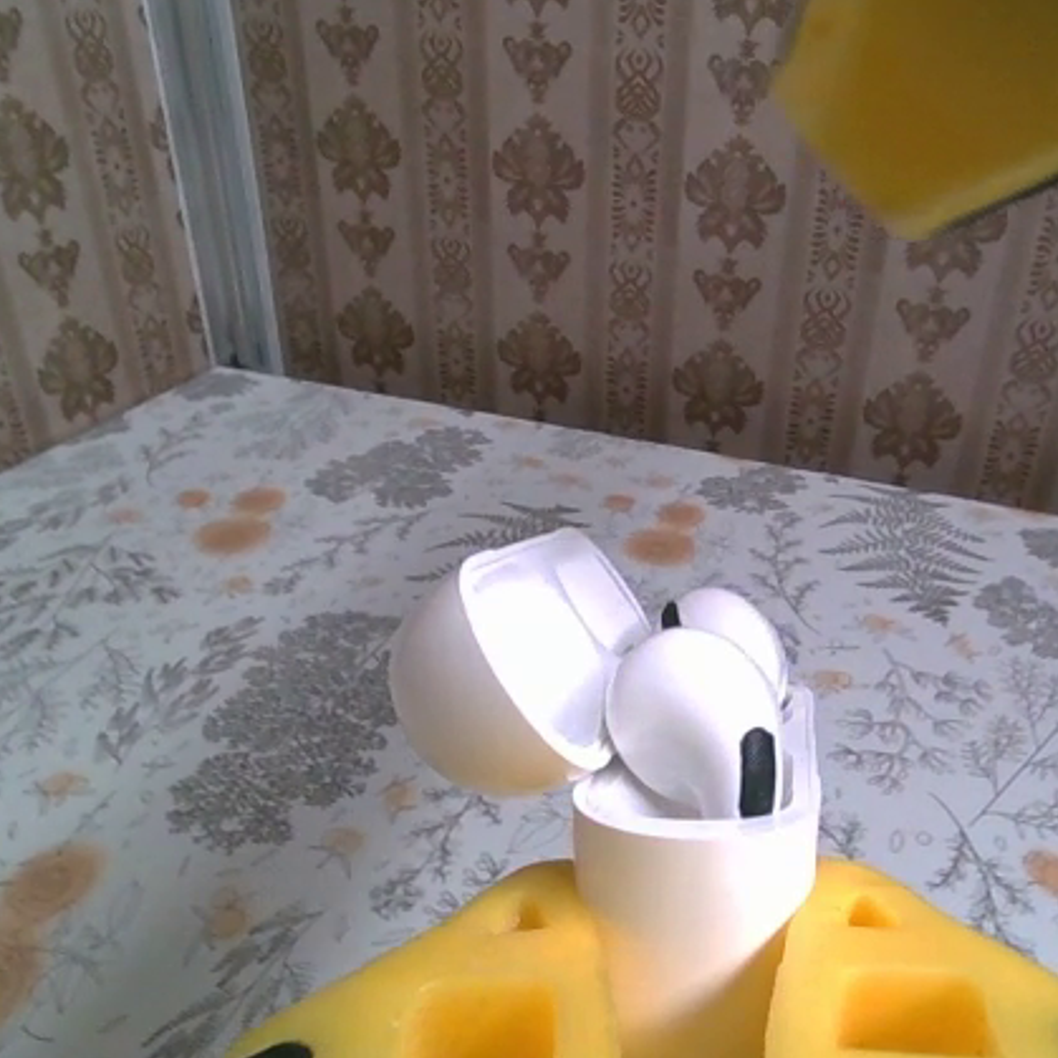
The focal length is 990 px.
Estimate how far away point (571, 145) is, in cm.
66.7
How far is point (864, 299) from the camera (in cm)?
65.8
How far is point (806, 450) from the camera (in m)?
0.724
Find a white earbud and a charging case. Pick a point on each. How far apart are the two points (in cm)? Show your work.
White earbud: pixel (695, 715), depth ≈ 8.3 cm
Charging case: pixel (503, 662), depth ≈ 7.7 cm
Offset across the image ≈ 1.6 cm
Depth offset = 8.3 - 7.7 = 0.6 cm
Distance = √(offset across the image² + depth offset²) = √(1.6² + 0.6²) = 1.7 cm
